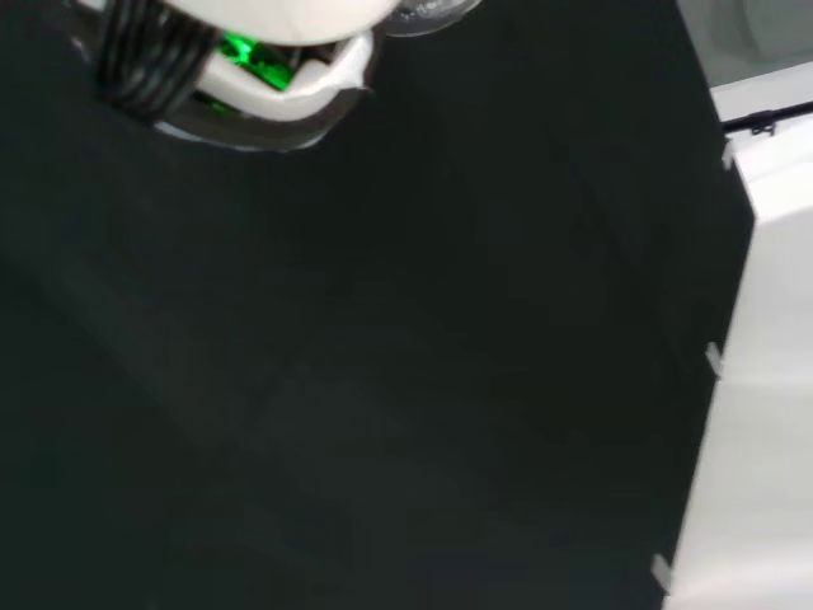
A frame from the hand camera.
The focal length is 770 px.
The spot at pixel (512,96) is 0.000 metres above the table.
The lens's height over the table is 0.320 metres.
